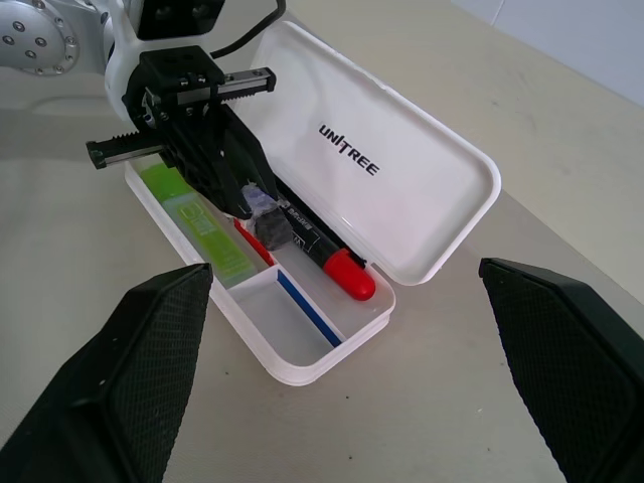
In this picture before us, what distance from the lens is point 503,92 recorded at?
0.47 meters

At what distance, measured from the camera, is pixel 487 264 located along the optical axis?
0.10 meters

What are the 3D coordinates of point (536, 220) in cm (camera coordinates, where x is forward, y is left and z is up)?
(31.5, -17.7, 1.7)

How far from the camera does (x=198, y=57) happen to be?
20.3cm

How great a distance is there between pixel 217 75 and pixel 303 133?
0.08 metres

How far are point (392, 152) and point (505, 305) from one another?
0.502ft

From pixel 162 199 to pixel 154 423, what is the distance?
206mm

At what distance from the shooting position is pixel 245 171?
20.6 cm

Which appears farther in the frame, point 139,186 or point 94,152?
point 139,186

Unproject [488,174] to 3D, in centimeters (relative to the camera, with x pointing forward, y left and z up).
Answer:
(19.6, -8.5, 3.4)

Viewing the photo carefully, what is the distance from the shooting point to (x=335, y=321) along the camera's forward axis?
0.22 m

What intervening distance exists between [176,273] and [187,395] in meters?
0.03

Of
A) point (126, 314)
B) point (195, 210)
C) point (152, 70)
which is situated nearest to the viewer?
point (126, 314)

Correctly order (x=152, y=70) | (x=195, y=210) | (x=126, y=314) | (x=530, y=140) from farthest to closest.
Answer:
1. (x=530, y=140)
2. (x=195, y=210)
3. (x=152, y=70)
4. (x=126, y=314)

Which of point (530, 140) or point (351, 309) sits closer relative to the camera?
point (351, 309)

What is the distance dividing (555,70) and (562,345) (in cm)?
61.4

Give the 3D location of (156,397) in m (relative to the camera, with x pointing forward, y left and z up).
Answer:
(0.068, 0.028, -0.027)

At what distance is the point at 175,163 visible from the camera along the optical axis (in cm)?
21.2

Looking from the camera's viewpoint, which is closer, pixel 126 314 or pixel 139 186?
pixel 126 314

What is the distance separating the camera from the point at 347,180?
250mm

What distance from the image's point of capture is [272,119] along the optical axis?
0.925 ft

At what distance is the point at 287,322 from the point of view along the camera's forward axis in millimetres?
218

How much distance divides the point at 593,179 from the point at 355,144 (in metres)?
0.27
